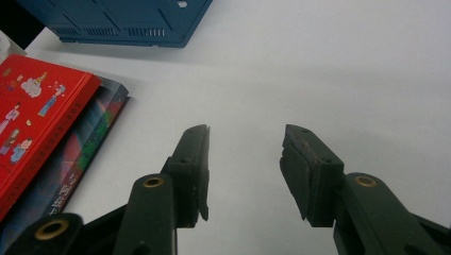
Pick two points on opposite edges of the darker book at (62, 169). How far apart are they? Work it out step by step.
Actual span ≈ 3.0 cm
Opposite edges: (48, 160), (78, 181)
Span in pixels = √((78 - 48)² + (181 - 160)²) = 37 px
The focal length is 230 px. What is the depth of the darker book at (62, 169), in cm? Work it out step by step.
Depth = focal length × actual span / span in pixels = 230 × 3.0 / 37 = 18.6 cm
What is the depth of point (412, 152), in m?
0.131
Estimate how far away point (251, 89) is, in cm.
19.0
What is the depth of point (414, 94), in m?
0.146
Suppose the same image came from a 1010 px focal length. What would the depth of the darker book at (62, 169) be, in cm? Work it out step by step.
Depth = focal length × actual span / span in pixels = 1010 × 3.0 / 37 = 81.9 cm
